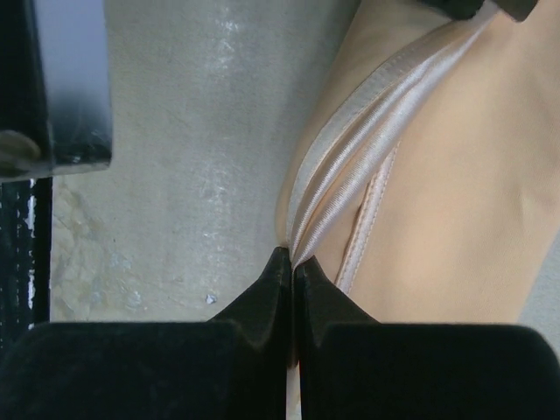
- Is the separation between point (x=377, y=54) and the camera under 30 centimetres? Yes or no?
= Yes
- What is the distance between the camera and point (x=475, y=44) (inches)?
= 5.9
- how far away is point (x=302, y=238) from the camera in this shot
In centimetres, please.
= 12.4
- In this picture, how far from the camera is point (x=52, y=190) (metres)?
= 0.212
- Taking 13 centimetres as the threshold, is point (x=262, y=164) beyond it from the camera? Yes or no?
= Yes
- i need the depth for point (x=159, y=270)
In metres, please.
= 0.207
